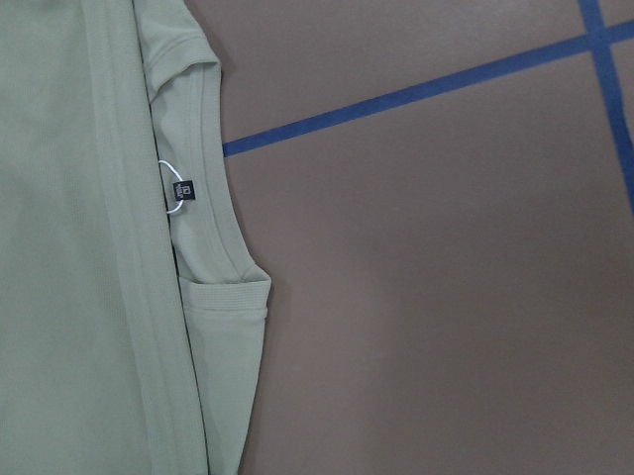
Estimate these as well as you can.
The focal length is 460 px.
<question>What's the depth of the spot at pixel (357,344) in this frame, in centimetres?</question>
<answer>Looks like 29.6 cm.</answer>
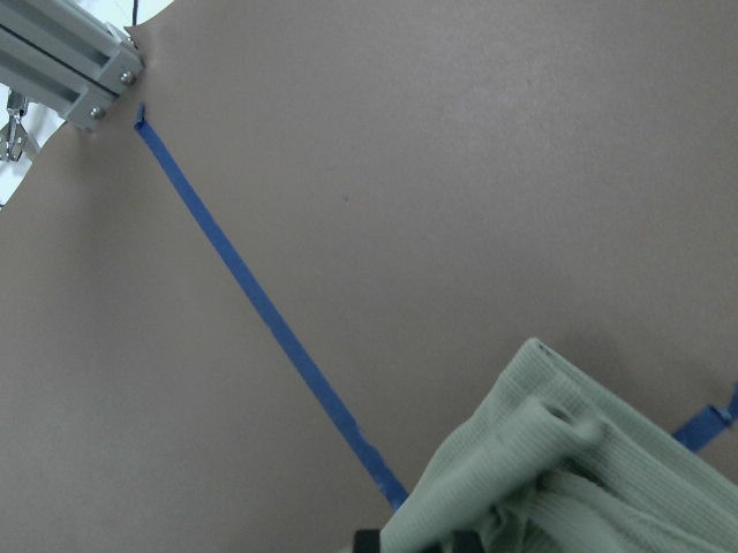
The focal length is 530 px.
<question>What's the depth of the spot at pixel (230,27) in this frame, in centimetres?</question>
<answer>Looks like 35.2 cm.</answer>
